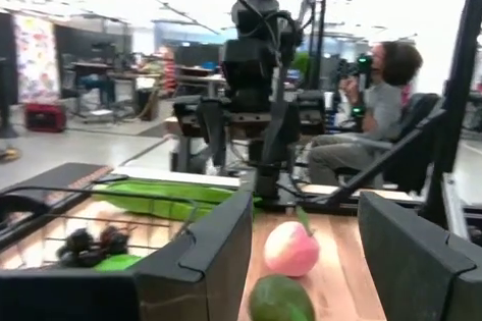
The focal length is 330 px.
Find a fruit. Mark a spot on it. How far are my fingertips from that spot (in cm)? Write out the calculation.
Where the fingertips would meet: at (311, 207), depth ≈ 11.0 cm
Fruit: at (280, 306), depth ≈ 34.6 cm
Ahead = object depth − fingertip depth = 34.6 − 11.0 = 23.6 cm
Right of the fingertips ≈ -1.1 cm
Down from the fingertips ≈ 14.6 cm
Total distance = √(ahead² + right² + down²) = √(23.6² + (-1.1)² + 14.6²) = 27.8 cm
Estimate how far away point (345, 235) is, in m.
0.620
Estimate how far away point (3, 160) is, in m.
3.272
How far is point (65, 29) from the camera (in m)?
4.926
